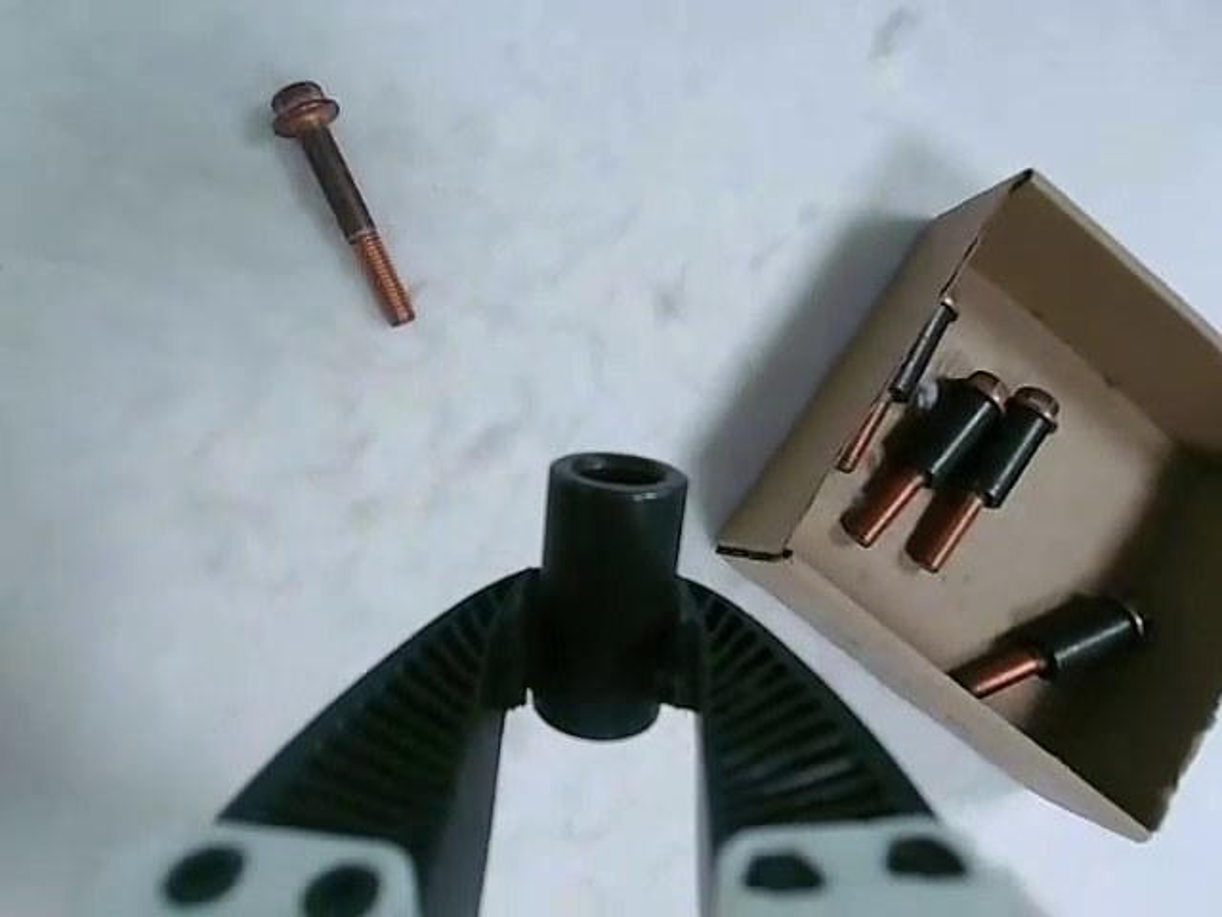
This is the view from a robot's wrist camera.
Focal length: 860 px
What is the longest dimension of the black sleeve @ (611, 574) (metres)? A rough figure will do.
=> ~0.04 m
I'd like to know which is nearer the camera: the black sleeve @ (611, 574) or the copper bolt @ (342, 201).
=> The black sleeve
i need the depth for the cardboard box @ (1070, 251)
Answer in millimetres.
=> ~282 mm
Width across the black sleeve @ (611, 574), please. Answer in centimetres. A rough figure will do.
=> ~2 cm
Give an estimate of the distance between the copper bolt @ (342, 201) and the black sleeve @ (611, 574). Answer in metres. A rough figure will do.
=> ~0.18 m
